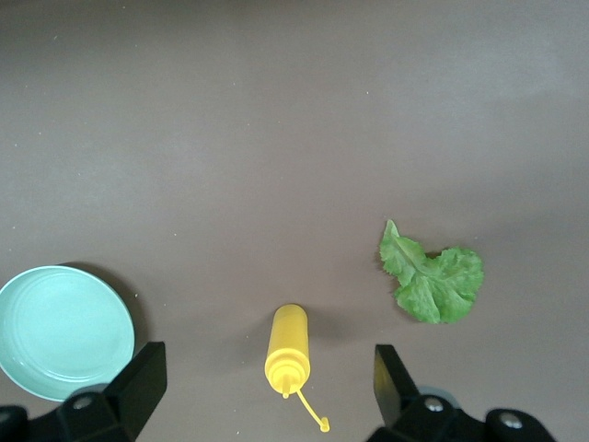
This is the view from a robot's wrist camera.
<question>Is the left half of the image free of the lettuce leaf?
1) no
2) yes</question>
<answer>2</answer>
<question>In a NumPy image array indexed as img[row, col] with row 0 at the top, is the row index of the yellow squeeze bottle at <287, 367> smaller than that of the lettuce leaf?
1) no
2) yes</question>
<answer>1</answer>
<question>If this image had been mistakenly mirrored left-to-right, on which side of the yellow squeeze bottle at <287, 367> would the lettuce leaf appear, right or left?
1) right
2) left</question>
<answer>2</answer>
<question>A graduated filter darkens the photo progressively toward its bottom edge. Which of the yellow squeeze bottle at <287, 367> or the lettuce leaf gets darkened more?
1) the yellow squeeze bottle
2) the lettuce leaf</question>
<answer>1</answer>
